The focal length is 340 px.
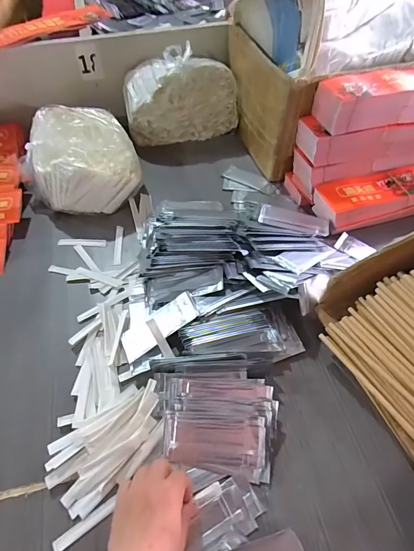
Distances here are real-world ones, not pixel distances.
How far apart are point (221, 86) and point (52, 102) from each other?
37.4 cm

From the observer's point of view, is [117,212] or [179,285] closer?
[179,285]

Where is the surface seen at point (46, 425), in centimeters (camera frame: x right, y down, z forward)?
(-21.5, 20.1, 45.8)

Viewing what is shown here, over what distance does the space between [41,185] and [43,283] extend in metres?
0.196

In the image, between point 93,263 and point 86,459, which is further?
point 93,263

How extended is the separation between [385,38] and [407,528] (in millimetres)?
804

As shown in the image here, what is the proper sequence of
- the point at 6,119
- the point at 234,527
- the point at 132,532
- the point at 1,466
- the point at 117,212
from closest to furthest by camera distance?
1. the point at 132,532
2. the point at 234,527
3. the point at 1,466
4. the point at 117,212
5. the point at 6,119

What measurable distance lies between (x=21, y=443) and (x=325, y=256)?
1.677 feet

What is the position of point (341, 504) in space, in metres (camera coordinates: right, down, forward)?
(0.159, 0.271, 0.406)

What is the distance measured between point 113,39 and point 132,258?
1.609 ft

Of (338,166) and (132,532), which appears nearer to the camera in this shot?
(132,532)

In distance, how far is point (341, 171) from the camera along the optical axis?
0.663m

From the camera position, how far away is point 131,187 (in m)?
0.655

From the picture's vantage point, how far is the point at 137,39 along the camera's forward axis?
0.749m

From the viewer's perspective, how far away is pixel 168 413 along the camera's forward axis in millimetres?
429

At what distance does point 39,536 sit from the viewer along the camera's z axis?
38.9cm

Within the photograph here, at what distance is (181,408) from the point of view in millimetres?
433

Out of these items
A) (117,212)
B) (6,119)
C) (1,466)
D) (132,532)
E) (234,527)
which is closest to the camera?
(132,532)

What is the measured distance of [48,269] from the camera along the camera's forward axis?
605 millimetres

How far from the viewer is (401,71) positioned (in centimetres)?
60.8

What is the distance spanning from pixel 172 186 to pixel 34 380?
1.497ft

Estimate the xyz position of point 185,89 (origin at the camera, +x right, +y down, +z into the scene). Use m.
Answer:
(-0.046, -0.404, 0.744)

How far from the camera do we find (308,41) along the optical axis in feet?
1.783
